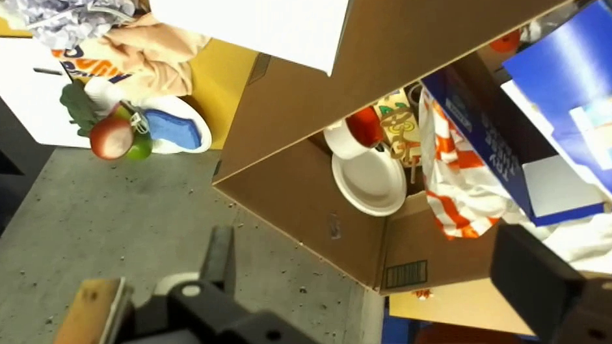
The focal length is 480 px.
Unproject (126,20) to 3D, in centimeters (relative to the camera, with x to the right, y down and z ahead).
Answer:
(-25.7, -21.6, 68.0)

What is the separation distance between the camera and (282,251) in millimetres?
818

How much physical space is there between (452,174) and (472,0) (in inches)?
10.84

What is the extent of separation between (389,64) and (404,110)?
304 mm

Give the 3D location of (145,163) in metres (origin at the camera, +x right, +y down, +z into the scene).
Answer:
(-0.338, -0.018, 0.989)

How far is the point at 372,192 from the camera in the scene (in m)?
0.815

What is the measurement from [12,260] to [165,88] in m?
0.453

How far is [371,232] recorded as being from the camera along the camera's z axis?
0.812 meters

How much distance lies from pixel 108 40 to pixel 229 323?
685mm

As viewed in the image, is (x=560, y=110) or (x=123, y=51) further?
(x=123, y=51)

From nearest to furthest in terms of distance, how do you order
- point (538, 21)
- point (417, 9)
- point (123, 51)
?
point (538, 21), point (417, 9), point (123, 51)

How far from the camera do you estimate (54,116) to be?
3.202 feet

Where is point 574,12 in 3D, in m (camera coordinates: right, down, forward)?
(0.206, -0.122, 0.385)

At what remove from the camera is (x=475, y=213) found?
64.6cm

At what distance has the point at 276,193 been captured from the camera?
678 mm

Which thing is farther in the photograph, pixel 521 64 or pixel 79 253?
pixel 79 253

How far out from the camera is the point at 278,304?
2.485 feet

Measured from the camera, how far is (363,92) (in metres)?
0.464

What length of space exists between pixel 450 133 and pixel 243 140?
0.878 feet

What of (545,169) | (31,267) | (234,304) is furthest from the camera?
(31,267)

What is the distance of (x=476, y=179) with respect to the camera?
1.892 ft

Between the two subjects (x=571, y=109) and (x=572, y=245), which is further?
(x=572, y=245)

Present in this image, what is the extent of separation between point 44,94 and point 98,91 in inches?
5.37
